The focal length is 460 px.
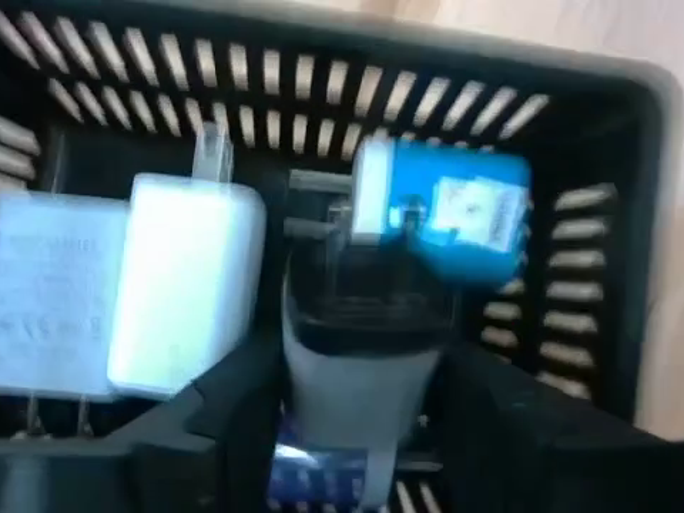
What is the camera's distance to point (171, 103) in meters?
0.117

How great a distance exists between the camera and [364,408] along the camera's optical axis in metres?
0.088

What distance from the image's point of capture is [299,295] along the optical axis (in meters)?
0.084

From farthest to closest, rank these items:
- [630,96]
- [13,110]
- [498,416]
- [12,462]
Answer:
[13,110]
[630,96]
[498,416]
[12,462]

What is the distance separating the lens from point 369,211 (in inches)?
4.15

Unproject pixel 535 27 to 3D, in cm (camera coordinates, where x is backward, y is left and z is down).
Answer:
(-14.9, -6.0, -7.2)

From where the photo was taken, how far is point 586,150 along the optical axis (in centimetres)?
10.3

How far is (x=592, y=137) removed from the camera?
101 millimetres

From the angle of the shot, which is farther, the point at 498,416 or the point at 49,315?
the point at 49,315

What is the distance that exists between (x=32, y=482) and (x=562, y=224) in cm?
10.9

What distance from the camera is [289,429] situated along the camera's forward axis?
0.310 feet

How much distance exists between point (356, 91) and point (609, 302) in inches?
2.69

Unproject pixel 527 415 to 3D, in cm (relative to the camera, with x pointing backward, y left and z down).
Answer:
(-6.6, -2.6, 2.2)

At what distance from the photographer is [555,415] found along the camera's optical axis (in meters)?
0.065

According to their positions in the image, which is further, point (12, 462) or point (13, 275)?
point (13, 275)

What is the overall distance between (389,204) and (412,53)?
0.031 metres

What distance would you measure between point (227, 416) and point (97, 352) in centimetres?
5.9

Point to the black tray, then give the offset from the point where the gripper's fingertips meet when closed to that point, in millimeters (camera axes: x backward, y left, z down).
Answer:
(593, 184), offset (9, -50, -35)
